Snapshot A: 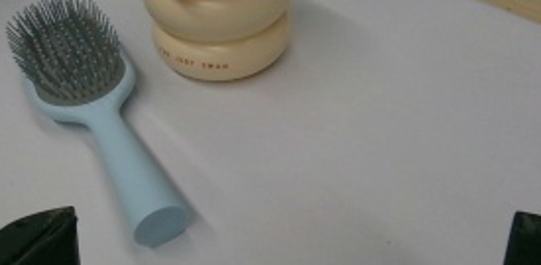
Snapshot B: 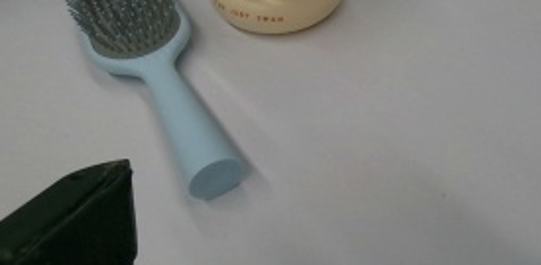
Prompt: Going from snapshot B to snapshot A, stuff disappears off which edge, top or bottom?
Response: bottom

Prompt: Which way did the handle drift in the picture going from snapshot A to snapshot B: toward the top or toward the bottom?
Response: toward the top

